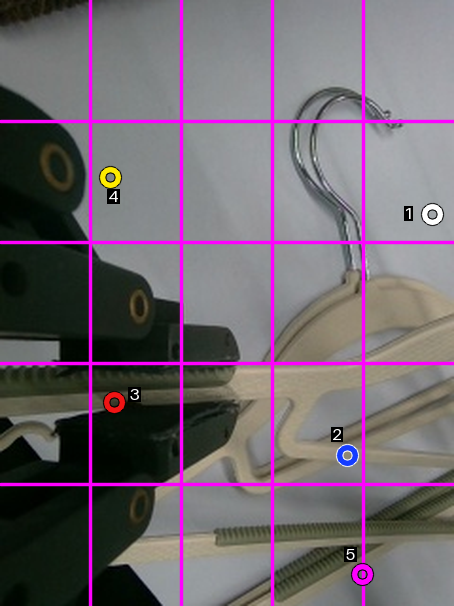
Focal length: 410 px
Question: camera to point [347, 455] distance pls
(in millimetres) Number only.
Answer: 174

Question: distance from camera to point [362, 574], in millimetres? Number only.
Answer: 194

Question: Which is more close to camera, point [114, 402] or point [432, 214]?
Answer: point [114, 402]

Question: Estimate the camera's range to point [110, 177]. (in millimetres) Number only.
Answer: 150

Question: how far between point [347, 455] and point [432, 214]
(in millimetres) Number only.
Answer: 123

